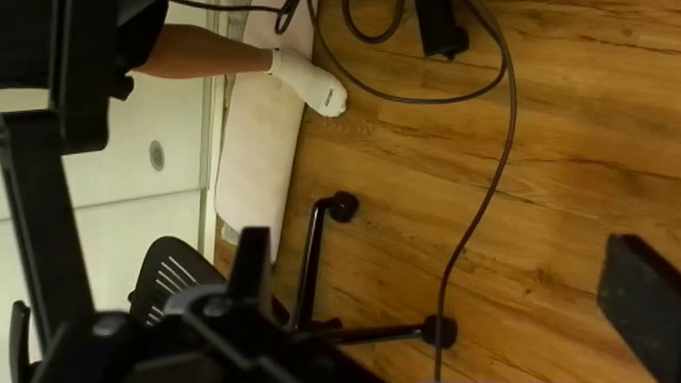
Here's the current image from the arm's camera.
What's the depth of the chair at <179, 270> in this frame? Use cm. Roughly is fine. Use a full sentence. The chair at <179, 270> is at a depth of 118 cm.
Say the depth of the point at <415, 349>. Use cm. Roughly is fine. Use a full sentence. From where the picture was taken, the point at <415, 349> is about 140 cm away.
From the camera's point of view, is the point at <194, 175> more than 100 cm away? Yes
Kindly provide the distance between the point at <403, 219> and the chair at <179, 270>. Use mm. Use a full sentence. In the real scene, the point at <403, 219> and the chair at <179, 270> are separated by 503 mm, point to point.
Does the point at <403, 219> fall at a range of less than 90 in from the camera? Yes
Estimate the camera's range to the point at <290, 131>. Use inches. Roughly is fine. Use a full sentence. In camera coordinates, the point at <290, 131> has a depth of 63 in.
